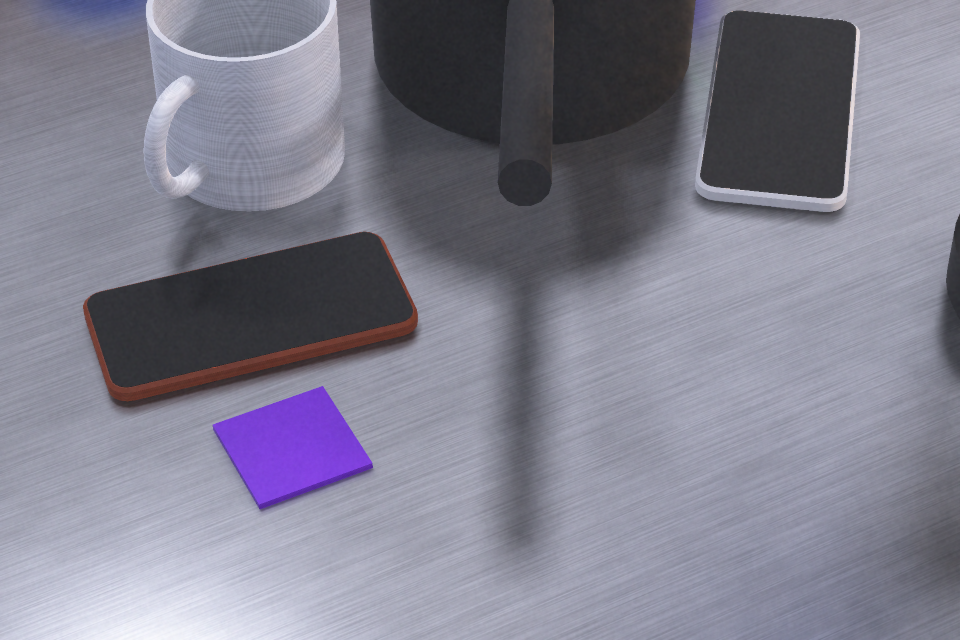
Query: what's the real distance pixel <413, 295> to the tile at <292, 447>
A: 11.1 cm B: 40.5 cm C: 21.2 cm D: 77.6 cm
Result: A
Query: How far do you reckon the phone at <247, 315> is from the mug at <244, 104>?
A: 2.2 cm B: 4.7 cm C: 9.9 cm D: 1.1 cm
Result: C
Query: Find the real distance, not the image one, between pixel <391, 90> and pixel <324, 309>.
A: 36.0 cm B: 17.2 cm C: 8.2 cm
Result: B
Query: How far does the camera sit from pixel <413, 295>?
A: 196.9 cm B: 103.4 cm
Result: B
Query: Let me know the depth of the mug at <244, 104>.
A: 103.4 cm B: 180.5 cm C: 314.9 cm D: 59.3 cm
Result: A
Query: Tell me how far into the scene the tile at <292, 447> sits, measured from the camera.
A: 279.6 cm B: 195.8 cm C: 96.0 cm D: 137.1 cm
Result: C
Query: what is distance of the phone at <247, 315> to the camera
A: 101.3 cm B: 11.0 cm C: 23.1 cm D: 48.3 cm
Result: A
